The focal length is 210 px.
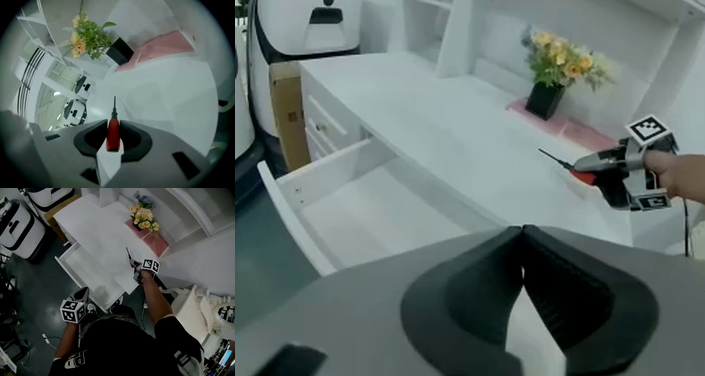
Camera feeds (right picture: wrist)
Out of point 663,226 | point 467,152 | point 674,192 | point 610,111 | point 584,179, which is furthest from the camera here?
point 663,226

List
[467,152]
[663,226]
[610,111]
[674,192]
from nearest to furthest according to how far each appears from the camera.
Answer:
[674,192] < [467,152] < [610,111] < [663,226]

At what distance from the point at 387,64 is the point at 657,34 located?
39.29 inches

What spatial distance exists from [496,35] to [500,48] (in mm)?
58

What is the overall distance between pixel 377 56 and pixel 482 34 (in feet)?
1.45

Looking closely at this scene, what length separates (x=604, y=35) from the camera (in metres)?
0.51

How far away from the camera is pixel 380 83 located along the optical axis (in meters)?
0.58

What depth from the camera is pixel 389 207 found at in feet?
1.57

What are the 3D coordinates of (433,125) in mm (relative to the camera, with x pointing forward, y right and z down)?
(497, -91, -145)

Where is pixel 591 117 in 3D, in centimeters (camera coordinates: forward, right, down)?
(69.8, 47.2, -26.2)

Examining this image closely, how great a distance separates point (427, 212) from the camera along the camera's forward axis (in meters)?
0.49

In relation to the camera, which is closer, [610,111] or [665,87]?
[665,87]

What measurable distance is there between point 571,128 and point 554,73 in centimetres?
24.5

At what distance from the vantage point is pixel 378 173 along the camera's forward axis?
53.0 centimetres

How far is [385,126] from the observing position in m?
0.45

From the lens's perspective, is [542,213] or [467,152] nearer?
[542,213]

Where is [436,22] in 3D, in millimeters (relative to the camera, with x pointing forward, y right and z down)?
(826, -203, -762)

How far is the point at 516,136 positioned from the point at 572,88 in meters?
0.38

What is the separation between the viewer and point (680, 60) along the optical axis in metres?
0.32

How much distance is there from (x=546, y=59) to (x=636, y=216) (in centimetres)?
85.5

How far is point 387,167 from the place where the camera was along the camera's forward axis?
0.55 meters

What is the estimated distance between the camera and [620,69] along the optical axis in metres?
0.54

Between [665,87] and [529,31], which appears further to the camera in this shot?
[529,31]
